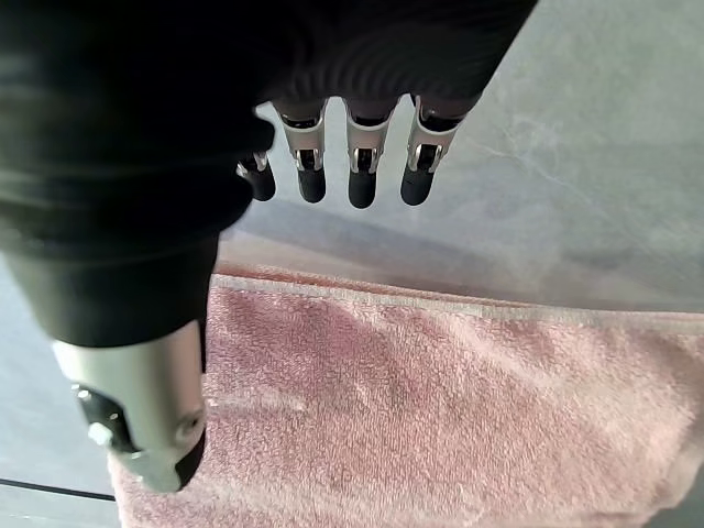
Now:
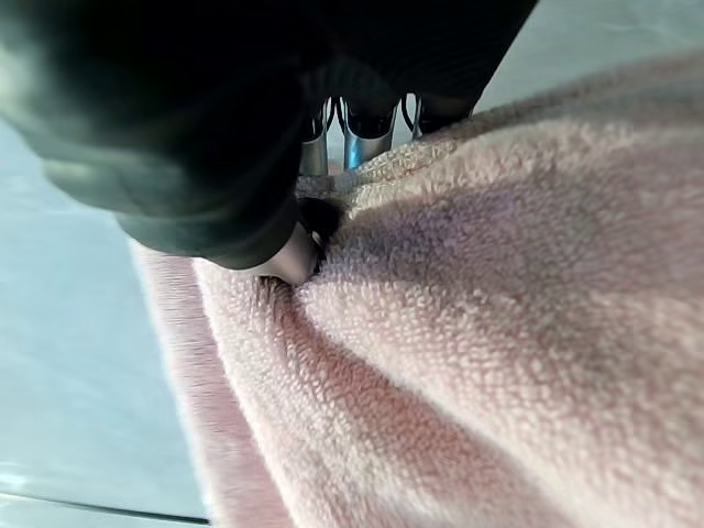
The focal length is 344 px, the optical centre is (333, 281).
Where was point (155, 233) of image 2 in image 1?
moved
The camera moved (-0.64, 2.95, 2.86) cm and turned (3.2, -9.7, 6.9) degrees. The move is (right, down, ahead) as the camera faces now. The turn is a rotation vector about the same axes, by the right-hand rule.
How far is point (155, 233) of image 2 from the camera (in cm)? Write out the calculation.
Match in image 1: it moved, so can't triangulate
Depth ≈ 8.1 cm
